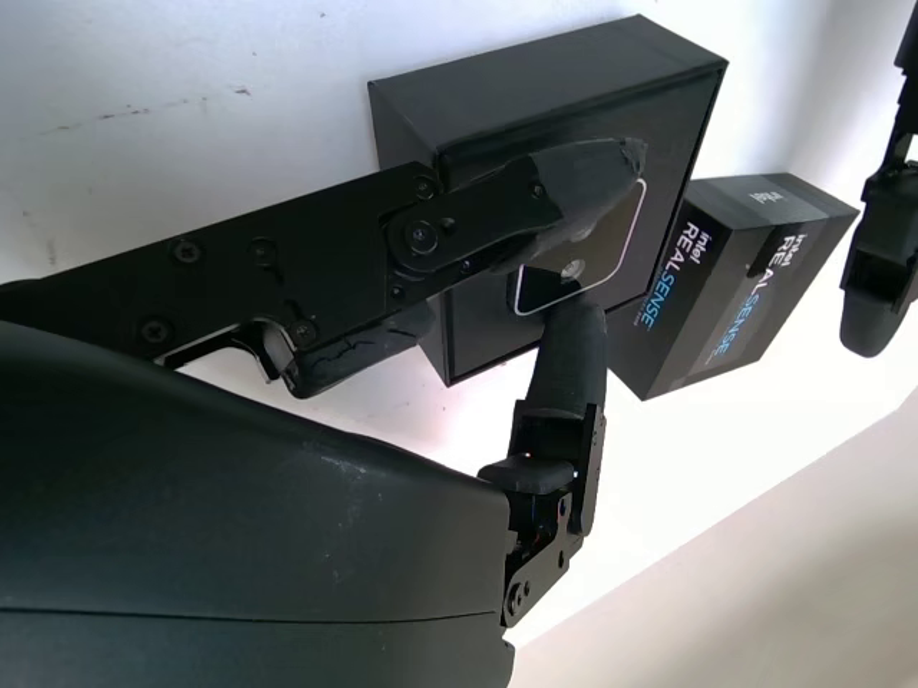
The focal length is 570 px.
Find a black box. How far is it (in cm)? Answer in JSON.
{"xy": [750, 242], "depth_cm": 22.0}
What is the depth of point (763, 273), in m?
0.24
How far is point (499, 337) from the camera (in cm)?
17.4
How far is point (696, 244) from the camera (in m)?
0.22
